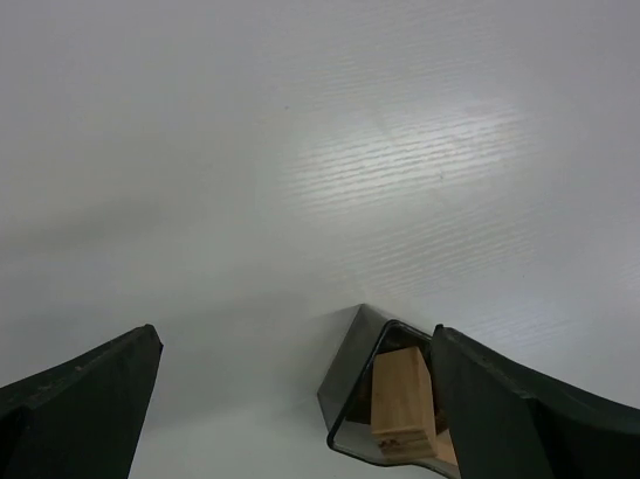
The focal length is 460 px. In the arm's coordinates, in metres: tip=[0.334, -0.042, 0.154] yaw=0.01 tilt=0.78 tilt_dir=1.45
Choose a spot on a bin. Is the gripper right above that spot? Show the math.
Bin: pixel (346, 387)
Spot straight below the gripper: (271, 287)
Gap right in the image ≈ 0.039 m
Gap up in the image ≈ -0.053 m
Image right, in the arm's axes = (cos(yaw), sin(yaw)) = (cos(0.01), sin(0.01)) = (1.000, 0.010)
Image up, in the arm's axes = (-sin(yaw), cos(yaw)) = (-0.010, 1.000)
Move = gap right × image right + gap up × image up = 0.039 × (1.000, 0.010) + (-0.053) × (-0.010, 1.000) = (0.040, -0.053) m
Goal = tip + move = (0.334, -0.042) + (0.040, -0.053) = (0.374, -0.095) m
Distance to move = √(0.040² + (-0.053)²) = 0.066 m
Lined up (within 0.02 m)? 0.066 ≥ 0.02, so no
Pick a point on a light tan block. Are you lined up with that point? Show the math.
Light tan block: pixel (401, 398)
Spot straight below the gripper: (271, 287)
Gap right in the image ≈ 0.068 m
Gap up in the image ≈ -0.059 m
Image right, in the arm's axes = (cos(yaw), sin(yaw)) = (cos(0.01), sin(0.01)) = (1.000, 0.010)
Image up, in the arm's axes = (-sin(yaw), cos(yaw)) = (-0.010, 1.000)
Move = gap right × image right + gap up × image up = 0.068 × (1.000, 0.010) + (-0.059) × (-0.010, 1.000) = (0.069, -0.058) m
Goal = tip + move = (0.334, -0.042) + (0.069, -0.058) = (0.403, -0.100) m
Distance to move = √(0.069² + (-0.058)²) = 0.090 m
Lined up (within 0.02 m)? 0.090 ≥ 0.02, so no
